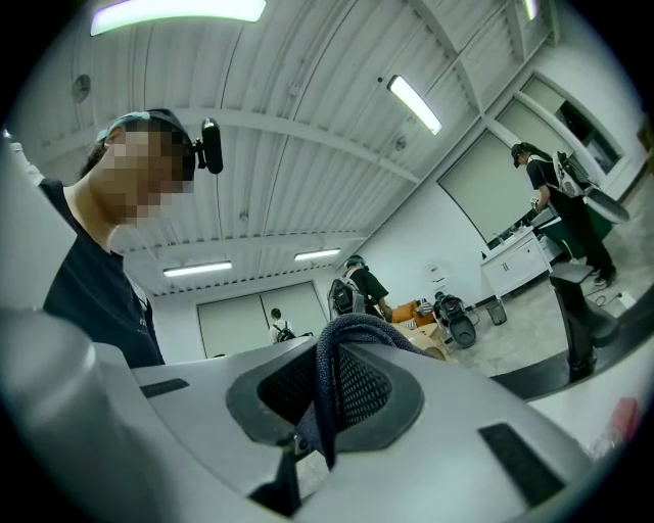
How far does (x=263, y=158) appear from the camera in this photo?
1.547 metres

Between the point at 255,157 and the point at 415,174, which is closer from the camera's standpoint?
the point at 255,157

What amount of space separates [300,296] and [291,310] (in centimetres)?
53.6

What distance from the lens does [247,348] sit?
3479 millimetres

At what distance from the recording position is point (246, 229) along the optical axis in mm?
2430

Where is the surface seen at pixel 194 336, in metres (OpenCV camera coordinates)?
(-3.243, 1.835, 2.841)

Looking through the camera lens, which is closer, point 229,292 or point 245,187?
point 245,187

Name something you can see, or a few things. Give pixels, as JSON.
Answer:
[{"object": "cloth", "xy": [347, 332]}]

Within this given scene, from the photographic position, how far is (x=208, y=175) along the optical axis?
4.555ft

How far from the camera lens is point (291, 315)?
4454 millimetres

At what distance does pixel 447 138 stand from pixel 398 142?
1.698 meters

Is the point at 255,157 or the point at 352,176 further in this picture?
the point at 352,176

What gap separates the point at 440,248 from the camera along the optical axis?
281.5 cm

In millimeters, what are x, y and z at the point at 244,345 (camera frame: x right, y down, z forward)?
(-2185, 2225, 3481)

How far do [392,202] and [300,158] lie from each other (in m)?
2.499

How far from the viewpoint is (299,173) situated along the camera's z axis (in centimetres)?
195.1

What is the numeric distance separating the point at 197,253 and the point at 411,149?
13.571 ft

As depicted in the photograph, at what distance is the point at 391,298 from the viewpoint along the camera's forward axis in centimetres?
389.3
